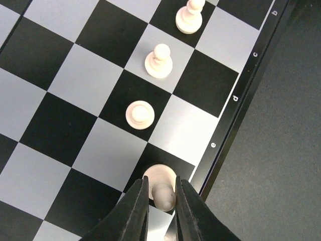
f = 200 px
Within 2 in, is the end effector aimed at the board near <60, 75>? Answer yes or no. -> No.
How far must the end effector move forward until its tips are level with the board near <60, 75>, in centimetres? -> Roughly 3.7 cm.
